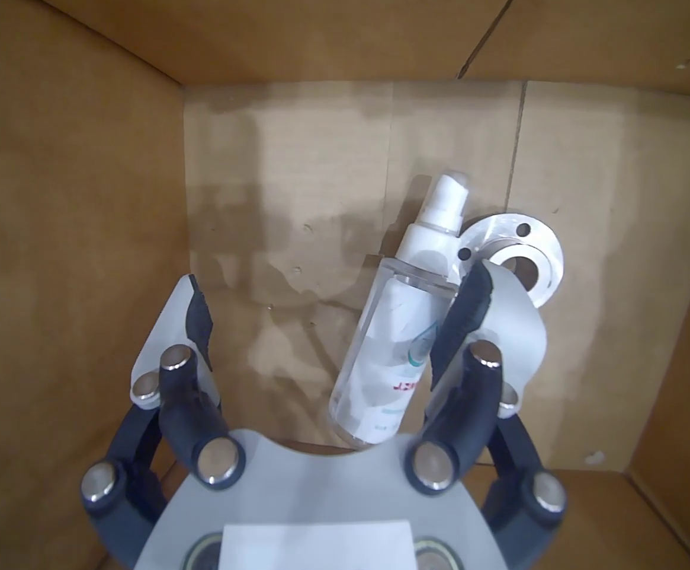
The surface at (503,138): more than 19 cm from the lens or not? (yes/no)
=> No.
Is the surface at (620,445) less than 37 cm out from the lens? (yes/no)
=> Yes.
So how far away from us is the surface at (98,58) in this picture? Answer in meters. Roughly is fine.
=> 0.10 m.
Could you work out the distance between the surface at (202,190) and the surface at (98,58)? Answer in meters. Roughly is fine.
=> 0.07 m.
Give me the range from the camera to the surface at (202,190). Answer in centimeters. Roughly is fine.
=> 16 cm.
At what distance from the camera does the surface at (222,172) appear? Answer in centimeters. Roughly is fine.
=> 15 cm.
